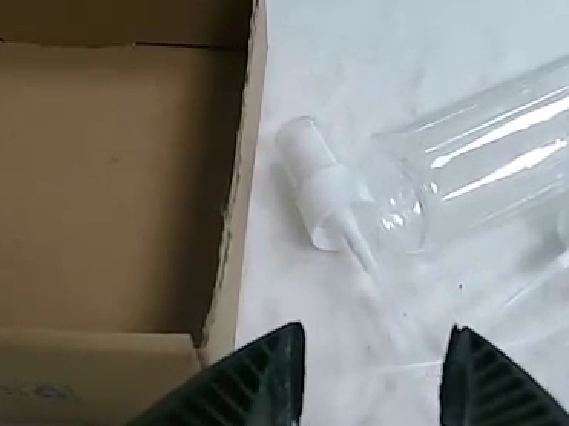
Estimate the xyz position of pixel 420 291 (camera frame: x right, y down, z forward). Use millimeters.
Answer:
(43, 25, 213)

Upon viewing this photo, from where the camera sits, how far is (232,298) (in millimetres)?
188

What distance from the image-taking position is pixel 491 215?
0.749ft

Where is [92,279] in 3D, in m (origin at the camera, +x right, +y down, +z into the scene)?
(-0.059, 0.021, 0.221)

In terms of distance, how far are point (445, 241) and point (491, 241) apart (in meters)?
0.01

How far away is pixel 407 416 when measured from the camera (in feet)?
0.62

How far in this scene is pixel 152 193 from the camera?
239 millimetres

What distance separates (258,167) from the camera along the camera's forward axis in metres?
0.24

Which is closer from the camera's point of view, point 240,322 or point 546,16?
point 240,322

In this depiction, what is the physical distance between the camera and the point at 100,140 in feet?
0.83

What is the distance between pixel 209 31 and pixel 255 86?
52 mm

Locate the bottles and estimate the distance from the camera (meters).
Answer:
(517, 146), 0.245 meters

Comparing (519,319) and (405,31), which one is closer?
(519,319)

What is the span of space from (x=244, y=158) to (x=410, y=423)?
3.52 inches

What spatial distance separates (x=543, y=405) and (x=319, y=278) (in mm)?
116

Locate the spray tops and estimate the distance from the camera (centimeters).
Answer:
(321,192), 21.1 centimeters

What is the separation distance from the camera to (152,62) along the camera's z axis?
27.5 centimetres

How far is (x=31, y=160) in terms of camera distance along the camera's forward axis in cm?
25.0
